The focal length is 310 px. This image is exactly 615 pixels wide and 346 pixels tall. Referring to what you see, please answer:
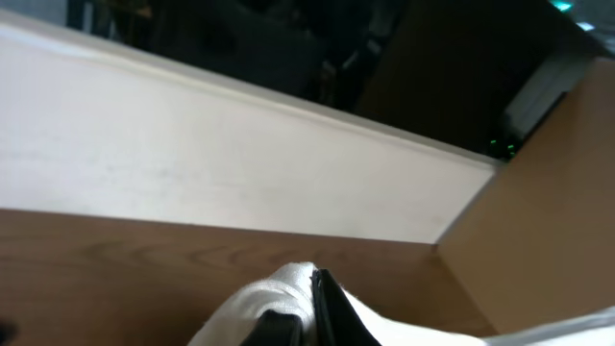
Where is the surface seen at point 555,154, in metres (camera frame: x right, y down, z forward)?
(0.708, -0.056, 0.889)

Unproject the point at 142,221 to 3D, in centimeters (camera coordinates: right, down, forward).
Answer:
(-39.5, 11.3, 73.3)

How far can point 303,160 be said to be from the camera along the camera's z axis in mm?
775

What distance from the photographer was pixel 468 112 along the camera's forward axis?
965 mm

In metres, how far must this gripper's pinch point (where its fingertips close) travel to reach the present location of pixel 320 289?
0.019

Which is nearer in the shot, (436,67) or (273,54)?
(273,54)

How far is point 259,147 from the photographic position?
2.359 feet

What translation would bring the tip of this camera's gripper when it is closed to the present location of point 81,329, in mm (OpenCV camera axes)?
(-376, 223, 414)

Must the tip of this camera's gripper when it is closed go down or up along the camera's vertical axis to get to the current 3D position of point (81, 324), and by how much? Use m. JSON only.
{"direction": "down", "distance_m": 0.218}

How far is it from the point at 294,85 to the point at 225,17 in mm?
211

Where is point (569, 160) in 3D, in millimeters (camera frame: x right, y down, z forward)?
(720, -35, 857)

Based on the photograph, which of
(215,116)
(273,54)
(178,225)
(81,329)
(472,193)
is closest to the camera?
(81,329)

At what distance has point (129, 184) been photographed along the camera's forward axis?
0.672 metres

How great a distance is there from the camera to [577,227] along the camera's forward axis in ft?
2.657

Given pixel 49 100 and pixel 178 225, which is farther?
pixel 178 225

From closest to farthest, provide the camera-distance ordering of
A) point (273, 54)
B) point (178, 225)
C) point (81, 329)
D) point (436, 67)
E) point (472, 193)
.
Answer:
point (81, 329) < point (273, 54) < point (178, 225) < point (436, 67) < point (472, 193)

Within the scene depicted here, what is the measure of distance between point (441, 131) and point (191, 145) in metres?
0.736

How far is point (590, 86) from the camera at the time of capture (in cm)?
85.3

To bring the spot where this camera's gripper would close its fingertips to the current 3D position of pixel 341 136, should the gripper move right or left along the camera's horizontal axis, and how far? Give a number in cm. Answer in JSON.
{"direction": "right", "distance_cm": 7.9}

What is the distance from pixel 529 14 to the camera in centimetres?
83.3

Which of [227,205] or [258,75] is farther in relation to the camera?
[227,205]

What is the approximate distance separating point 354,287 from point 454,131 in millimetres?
577

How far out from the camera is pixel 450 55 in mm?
829

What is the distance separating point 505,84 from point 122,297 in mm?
1130

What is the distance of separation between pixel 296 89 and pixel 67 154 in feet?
1.635

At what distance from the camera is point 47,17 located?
565mm

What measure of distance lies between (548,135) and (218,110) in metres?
0.937
